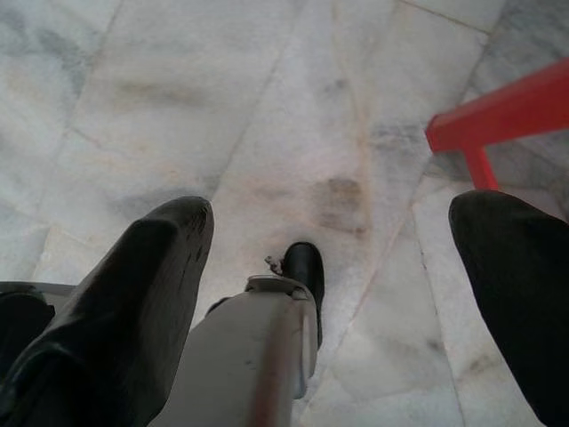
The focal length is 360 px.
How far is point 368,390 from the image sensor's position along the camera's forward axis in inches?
25.06

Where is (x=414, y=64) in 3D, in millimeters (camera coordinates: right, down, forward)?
(221, -247, 614)

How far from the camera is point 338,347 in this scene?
640mm

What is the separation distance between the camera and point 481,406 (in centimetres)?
61.8

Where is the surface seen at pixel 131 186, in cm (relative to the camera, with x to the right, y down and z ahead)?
(-28.9, -4.3, 67.3)

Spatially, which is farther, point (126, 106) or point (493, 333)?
point (126, 106)

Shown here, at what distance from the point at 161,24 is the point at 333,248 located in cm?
51.5

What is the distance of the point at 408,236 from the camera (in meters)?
0.621

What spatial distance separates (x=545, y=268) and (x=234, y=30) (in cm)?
68.2

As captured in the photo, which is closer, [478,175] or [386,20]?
[478,175]

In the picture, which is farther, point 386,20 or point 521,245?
point 386,20

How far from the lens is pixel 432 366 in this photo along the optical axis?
2.047 ft

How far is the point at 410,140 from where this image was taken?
61.7 centimetres

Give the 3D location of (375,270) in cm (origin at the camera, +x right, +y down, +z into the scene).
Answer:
(15.7, 10.7, 62.9)

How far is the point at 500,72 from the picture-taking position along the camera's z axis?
0.601 meters

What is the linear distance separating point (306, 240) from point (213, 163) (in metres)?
0.218

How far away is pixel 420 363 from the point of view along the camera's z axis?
24.63 inches

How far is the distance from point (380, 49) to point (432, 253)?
0.361m

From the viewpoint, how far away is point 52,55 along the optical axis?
2.245 feet

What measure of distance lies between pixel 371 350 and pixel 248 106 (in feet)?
1.586

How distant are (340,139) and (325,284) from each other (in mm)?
256

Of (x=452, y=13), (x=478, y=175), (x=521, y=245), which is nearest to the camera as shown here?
(x=521, y=245)

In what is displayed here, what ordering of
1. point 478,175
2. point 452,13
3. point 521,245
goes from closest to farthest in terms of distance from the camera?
point 521,245 → point 478,175 → point 452,13
